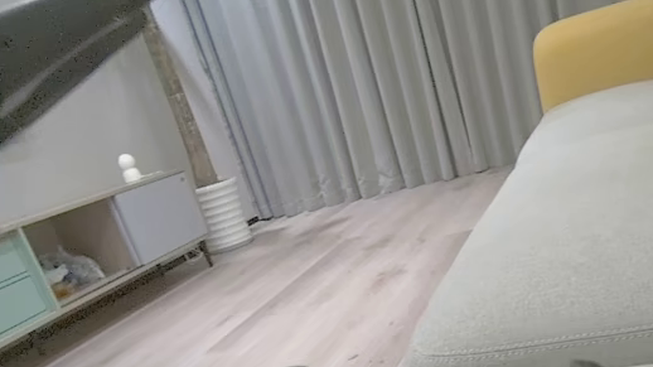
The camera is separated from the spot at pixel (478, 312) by 2 feet.
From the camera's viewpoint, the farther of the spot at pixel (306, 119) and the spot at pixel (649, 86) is the spot at pixel (306, 119).
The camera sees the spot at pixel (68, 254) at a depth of 9 feet.
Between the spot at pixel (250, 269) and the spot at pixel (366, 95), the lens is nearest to the spot at pixel (250, 269).
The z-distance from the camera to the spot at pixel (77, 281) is 9 feet.
